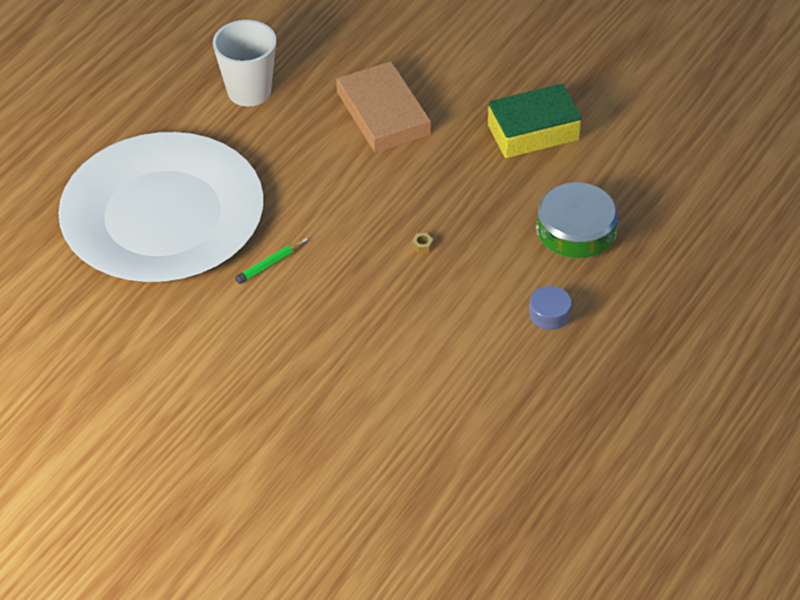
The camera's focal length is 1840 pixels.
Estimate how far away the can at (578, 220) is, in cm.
193.3
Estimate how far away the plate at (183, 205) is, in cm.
196.7
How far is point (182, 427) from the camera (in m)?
1.804
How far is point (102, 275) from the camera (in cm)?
193.2
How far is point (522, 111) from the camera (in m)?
2.030
